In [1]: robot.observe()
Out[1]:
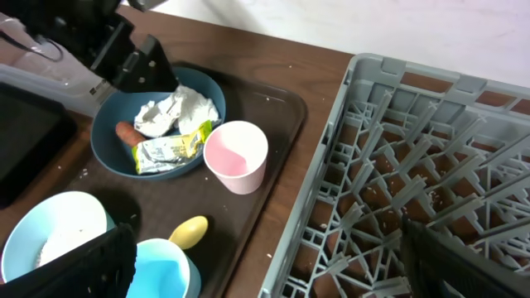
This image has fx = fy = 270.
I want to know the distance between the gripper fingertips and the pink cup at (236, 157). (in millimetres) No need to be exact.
278 millimetres

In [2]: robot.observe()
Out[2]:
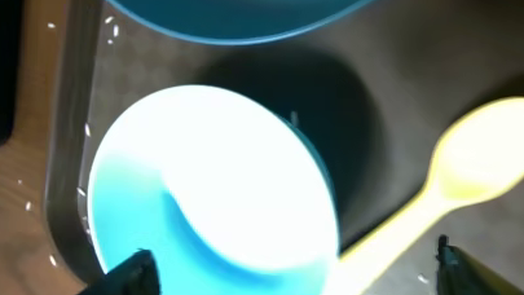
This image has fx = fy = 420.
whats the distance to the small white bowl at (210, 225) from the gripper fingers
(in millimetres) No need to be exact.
134 millimetres

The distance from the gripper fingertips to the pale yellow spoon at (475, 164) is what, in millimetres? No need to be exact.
111 millimetres

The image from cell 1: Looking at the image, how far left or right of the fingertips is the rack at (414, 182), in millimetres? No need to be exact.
right: 157 millimetres

